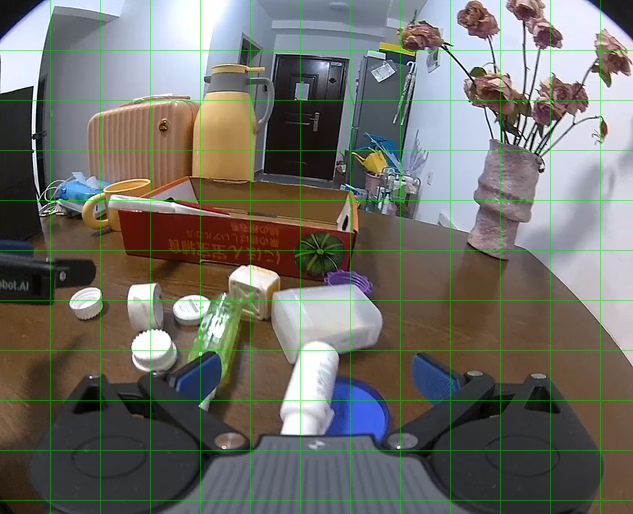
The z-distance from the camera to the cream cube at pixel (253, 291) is 10.7 in.
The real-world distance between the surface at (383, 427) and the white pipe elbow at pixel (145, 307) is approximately 8.4 in.
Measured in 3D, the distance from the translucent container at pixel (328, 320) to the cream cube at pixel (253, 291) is 3.2 in.
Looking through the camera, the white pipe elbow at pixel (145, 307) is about 8.9 in away.
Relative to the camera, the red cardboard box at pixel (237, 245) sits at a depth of 13.7 in.
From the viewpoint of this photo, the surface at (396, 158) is 87.4 in away.
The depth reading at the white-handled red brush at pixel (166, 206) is 13.6 in.
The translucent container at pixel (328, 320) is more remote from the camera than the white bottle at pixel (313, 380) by 2.4 in.
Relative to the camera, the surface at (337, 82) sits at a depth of 148.6 in.
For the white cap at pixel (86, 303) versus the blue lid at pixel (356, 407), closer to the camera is the blue lid.
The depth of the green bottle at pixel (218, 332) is 8.7 in.
